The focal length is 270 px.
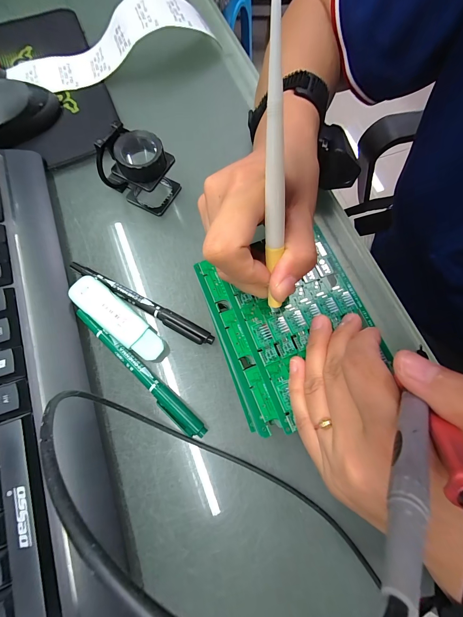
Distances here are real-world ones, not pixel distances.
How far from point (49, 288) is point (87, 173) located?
0.431ft

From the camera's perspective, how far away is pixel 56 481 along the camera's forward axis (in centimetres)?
6.6

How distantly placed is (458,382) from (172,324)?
17.3 cm

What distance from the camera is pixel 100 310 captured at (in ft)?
0.674

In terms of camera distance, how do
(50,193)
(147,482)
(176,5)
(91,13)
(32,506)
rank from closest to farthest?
(32,506) → (147,482) → (50,193) → (176,5) → (91,13)

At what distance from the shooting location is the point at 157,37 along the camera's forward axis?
282mm

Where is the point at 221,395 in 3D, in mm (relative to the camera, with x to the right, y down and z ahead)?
(-8, 67, 206)

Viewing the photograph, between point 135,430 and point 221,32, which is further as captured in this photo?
point 221,32

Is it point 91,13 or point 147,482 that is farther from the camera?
point 91,13

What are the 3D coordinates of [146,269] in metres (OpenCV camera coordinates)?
(-0.076, -0.035, 0.238)

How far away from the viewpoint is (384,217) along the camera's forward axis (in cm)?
42.3

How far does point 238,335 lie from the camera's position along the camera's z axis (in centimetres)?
18.6

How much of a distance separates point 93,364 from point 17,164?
0.211 m

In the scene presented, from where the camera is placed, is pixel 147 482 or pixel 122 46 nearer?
pixel 147 482

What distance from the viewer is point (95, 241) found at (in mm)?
247

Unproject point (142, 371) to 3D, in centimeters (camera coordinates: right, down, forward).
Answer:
(-6.7, 4.8, 20.1)

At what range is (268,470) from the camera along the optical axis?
0.621 feet

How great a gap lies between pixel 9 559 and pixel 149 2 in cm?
48.2

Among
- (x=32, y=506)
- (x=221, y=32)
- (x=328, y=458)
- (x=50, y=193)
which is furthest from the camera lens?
(x=221, y=32)

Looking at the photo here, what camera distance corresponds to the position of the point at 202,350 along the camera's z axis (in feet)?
0.709

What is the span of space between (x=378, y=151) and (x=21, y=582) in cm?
67.9

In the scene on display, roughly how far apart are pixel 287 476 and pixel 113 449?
127 mm

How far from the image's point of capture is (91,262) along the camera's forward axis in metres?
0.239
